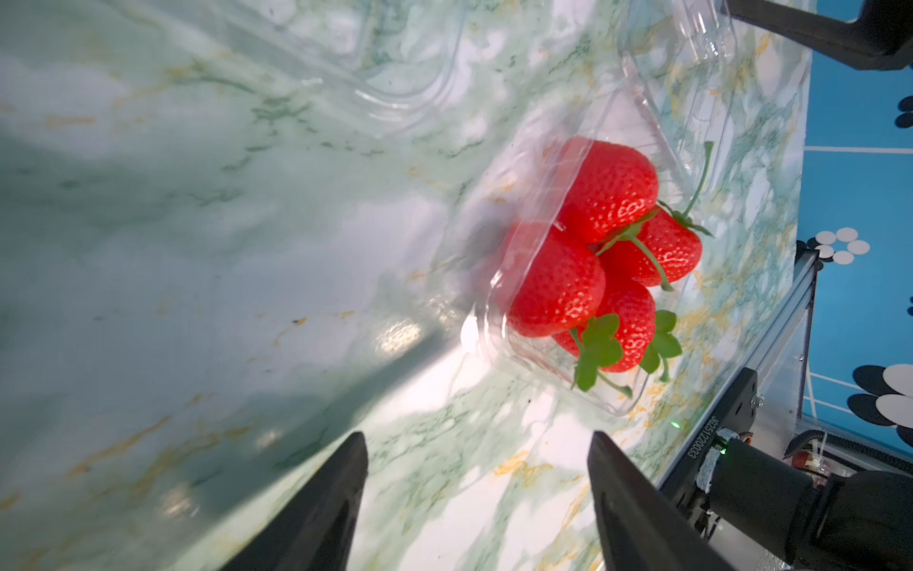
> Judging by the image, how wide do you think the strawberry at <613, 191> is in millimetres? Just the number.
29
